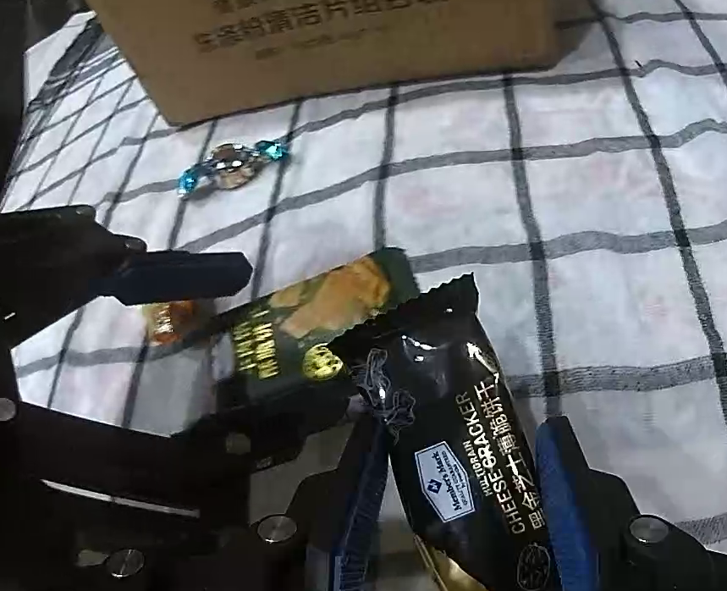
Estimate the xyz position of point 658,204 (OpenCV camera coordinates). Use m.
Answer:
(0.113, -0.036, 0.177)

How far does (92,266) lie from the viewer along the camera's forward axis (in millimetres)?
155

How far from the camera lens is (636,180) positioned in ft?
0.609

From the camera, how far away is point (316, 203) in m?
0.234

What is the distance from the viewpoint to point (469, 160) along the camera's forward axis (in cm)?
21.8

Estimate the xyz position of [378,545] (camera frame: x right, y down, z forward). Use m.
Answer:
(0.002, 0.079, 0.152)

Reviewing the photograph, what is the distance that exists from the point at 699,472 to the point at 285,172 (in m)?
0.220

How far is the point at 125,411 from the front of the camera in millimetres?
211

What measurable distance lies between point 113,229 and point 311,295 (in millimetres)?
158

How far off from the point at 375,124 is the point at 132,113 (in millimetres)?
213

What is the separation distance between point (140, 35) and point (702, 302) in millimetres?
296

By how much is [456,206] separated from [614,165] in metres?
0.069

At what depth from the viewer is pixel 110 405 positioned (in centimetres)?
21.6

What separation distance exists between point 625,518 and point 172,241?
0.780ft

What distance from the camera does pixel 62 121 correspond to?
15.88 inches

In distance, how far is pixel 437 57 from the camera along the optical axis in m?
0.238

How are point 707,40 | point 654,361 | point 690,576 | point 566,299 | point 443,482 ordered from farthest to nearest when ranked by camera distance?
1. point 707,40
2. point 566,299
3. point 654,361
4. point 443,482
5. point 690,576

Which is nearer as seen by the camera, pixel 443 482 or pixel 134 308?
pixel 443 482

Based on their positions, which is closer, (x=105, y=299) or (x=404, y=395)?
(x=404, y=395)

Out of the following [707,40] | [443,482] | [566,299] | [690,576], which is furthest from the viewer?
[707,40]

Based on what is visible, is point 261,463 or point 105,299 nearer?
point 261,463

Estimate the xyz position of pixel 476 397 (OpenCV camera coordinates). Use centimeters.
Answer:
(2.6, 2.4, 11.8)

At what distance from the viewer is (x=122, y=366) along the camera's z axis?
22.5 cm
